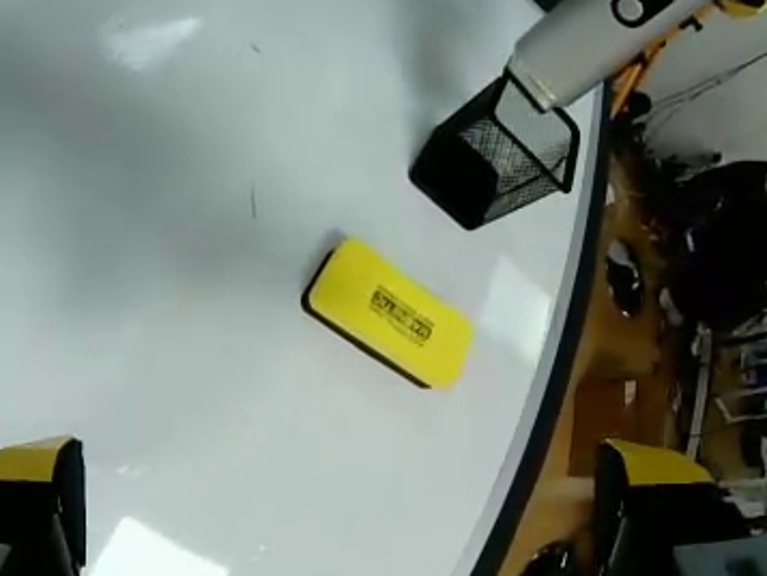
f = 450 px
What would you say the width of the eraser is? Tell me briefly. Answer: The eraser has a width of 5.5 centimetres.
